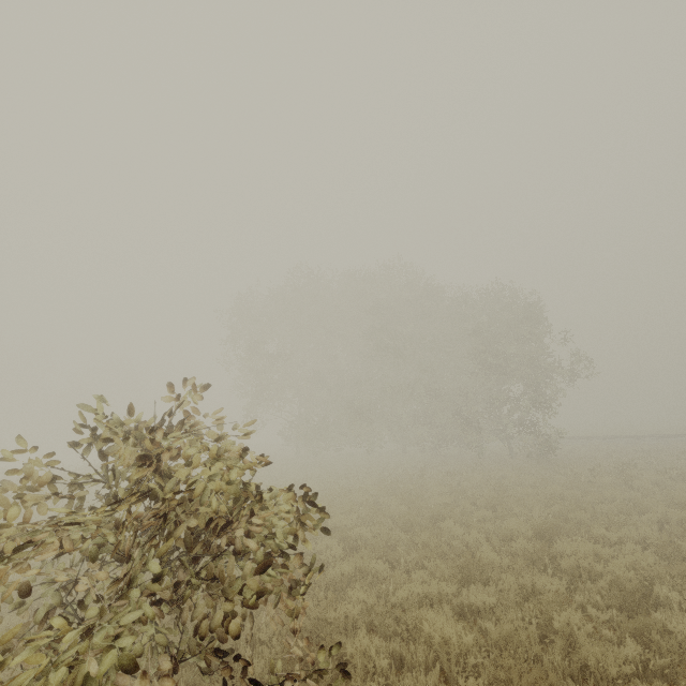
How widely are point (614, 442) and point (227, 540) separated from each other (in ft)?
114

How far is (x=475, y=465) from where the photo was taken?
19.2m

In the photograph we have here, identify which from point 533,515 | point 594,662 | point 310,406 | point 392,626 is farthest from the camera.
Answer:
point 310,406

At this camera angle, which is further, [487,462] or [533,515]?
[487,462]

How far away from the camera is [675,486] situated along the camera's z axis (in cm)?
1272

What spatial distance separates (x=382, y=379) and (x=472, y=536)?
21.5 metres

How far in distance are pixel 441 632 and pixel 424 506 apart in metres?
8.08

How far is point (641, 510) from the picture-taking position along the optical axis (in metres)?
10.1

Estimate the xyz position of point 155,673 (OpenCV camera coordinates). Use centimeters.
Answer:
(-166, 293, 304)

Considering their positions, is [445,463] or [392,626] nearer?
[392,626]

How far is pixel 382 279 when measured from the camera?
3081cm

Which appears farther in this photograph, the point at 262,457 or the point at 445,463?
the point at 445,463

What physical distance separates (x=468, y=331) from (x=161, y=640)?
23.2 meters

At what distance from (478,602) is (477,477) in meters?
10.8

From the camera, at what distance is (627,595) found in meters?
5.70

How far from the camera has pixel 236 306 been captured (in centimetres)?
3109

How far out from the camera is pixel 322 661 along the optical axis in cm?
370

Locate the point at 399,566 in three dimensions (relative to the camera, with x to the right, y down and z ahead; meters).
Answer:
(1.28, 5.10, 7.82)

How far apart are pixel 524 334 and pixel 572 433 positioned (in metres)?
27.3

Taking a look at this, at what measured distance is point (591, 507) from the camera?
10.5m

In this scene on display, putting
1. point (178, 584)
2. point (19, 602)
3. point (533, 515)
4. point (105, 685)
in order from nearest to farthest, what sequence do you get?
point (105, 685), point (178, 584), point (19, 602), point (533, 515)

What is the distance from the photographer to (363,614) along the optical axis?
594cm
